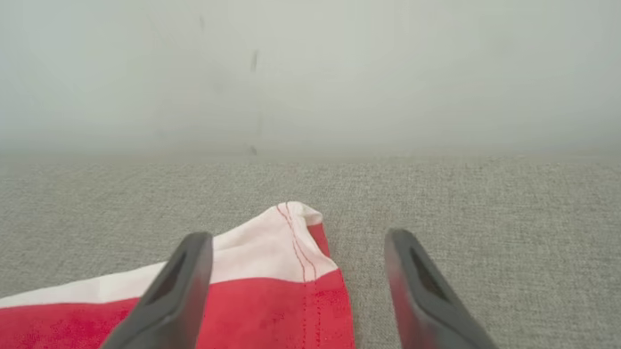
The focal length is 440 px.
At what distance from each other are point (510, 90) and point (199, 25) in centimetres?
24.3

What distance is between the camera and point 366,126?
0.378 metres

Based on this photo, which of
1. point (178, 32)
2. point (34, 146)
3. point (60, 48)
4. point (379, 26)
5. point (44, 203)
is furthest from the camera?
point (34, 146)

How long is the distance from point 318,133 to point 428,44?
0.119m

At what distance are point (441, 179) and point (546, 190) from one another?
0.048 meters

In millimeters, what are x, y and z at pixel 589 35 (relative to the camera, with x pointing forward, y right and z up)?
(295, 184, 92)

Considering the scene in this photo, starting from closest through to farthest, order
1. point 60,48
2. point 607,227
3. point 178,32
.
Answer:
point 607,227 < point 178,32 < point 60,48

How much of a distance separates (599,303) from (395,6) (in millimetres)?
237

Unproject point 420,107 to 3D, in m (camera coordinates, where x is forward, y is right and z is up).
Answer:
(0.355, 0.088, 0.053)

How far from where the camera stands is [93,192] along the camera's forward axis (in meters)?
0.271

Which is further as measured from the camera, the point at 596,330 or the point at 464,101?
the point at 464,101

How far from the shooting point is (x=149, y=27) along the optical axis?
369mm

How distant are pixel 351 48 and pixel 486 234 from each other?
20.3 cm

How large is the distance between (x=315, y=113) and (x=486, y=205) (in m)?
0.210

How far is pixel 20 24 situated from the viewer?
394 mm

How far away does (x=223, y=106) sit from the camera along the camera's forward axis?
0.400m

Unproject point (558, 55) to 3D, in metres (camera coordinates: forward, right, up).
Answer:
(0.307, 0.170, 0.081)

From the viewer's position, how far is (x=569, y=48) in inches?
11.91

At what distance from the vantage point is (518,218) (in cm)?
18.6

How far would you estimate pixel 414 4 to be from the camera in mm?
311

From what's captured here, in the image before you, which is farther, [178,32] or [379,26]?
[178,32]

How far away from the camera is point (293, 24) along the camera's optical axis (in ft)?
1.115

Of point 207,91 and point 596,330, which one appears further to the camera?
point 207,91
